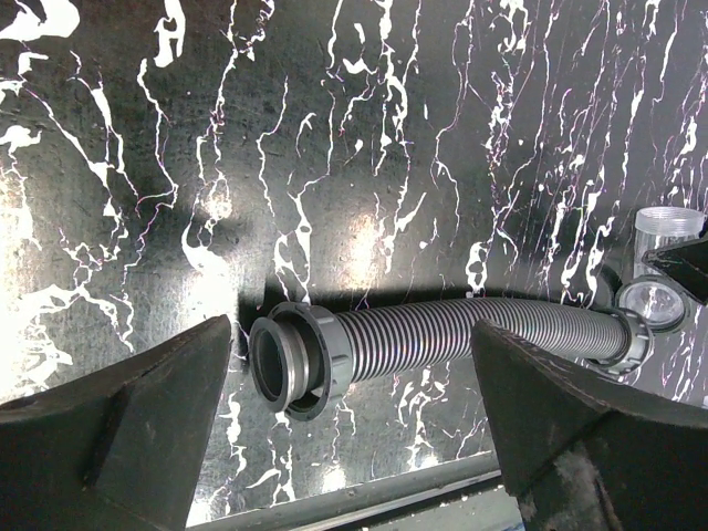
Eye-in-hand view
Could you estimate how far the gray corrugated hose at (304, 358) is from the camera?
23.2 cm

